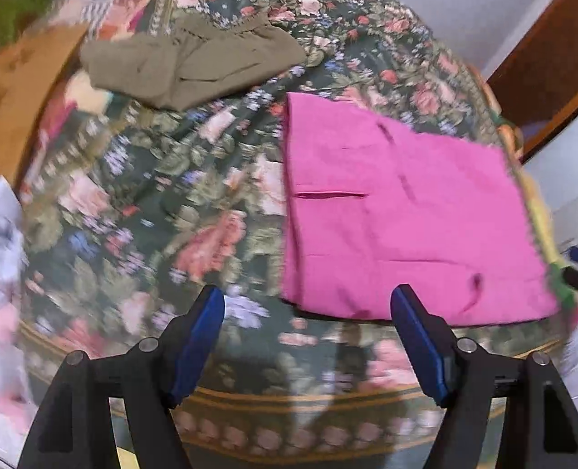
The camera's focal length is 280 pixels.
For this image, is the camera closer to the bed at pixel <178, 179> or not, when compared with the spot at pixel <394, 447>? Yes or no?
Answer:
no
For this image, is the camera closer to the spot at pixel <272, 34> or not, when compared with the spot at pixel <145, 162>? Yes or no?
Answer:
no
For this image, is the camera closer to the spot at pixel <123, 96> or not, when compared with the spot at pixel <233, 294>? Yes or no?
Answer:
no
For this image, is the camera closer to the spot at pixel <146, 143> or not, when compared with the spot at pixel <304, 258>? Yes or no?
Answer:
no
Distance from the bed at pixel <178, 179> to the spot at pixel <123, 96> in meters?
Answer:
about 0.153 m
